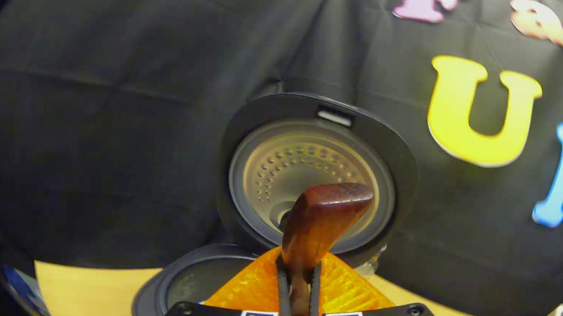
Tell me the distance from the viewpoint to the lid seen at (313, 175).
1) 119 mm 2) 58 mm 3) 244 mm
3
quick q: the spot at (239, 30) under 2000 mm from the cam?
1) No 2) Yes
2
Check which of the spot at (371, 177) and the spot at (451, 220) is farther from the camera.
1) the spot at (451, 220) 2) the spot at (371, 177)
1
